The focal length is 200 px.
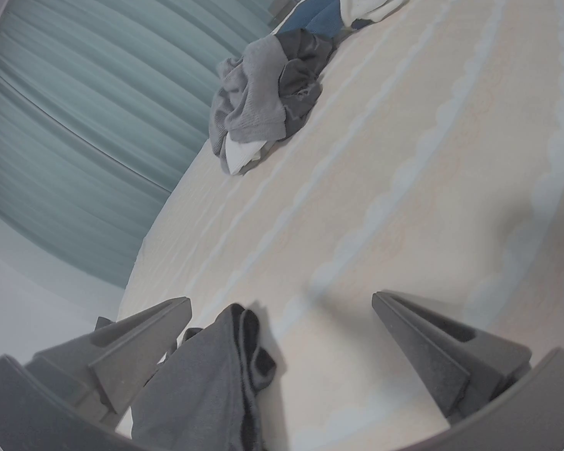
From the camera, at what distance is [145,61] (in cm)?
91.1

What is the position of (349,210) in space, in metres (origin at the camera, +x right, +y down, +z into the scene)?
(0.047, -0.010, 0.135)

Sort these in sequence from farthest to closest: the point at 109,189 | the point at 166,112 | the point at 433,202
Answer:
the point at 109,189, the point at 166,112, the point at 433,202

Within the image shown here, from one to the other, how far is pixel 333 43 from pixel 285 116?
0.221 metres

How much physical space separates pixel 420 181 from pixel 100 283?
3.014 metres

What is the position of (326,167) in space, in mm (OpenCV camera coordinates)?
(40, -51, 171)

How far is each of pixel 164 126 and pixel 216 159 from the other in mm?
1100

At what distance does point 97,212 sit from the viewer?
1439mm

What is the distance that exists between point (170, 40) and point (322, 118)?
1521 mm

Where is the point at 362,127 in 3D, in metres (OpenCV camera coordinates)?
(0.072, -0.085, 0.156)

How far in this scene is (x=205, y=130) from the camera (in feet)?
4.414

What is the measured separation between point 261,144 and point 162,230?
0.733m

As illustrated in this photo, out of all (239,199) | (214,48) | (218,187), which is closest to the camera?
(239,199)

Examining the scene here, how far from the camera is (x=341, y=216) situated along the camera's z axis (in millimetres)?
138

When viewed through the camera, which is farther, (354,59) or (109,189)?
(109,189)

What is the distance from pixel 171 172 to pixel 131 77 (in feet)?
2.630

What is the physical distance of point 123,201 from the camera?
58.15 inches

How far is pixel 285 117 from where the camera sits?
0.232 m

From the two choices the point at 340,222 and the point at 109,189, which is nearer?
the point at 340,222

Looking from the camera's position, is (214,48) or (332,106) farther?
(214,48)

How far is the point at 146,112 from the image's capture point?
1.135 m

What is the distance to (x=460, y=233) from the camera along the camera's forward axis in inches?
3.04

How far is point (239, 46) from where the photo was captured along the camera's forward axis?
1.054 metres
